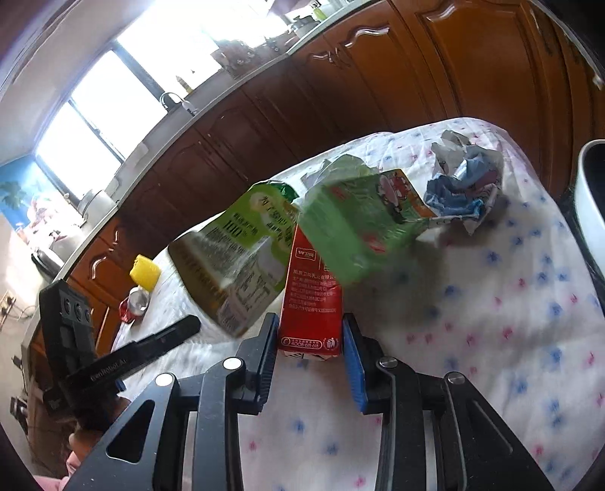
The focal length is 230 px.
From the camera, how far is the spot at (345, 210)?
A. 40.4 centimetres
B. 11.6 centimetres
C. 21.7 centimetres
B.
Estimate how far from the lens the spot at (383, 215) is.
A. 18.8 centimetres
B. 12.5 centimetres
B.
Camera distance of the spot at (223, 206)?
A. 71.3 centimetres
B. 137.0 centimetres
B.
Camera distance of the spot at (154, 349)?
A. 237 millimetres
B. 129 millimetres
B.
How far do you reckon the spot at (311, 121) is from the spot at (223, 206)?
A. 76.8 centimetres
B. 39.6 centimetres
A.
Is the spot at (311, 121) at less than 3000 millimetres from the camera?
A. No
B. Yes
B.
